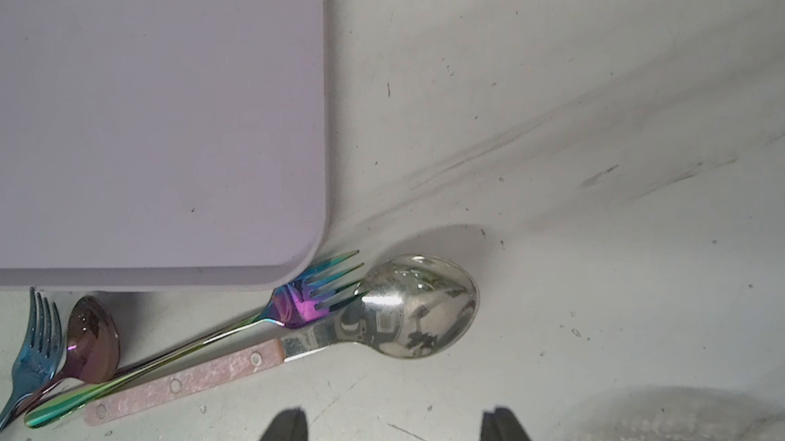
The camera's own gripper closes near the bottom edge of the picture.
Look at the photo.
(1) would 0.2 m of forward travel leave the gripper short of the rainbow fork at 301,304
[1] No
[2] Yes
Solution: [1]
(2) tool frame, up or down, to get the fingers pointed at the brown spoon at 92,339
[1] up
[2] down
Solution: [2]
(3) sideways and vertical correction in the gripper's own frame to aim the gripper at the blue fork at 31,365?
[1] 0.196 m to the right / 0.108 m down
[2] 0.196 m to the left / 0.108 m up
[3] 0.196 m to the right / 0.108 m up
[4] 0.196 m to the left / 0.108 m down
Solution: [4]
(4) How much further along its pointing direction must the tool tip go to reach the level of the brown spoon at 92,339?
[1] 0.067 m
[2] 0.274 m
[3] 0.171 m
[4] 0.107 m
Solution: [4]
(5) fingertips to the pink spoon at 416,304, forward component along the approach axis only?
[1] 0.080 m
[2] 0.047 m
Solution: [1]
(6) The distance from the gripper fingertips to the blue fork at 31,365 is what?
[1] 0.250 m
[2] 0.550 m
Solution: [1]
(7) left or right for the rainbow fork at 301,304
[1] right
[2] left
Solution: [2]
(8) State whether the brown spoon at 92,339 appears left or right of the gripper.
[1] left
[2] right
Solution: [1]
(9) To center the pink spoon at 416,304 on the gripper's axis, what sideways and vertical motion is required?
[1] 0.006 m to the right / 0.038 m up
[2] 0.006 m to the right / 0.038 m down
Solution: [2]
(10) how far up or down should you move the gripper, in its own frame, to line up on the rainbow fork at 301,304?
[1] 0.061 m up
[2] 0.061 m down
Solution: [2]
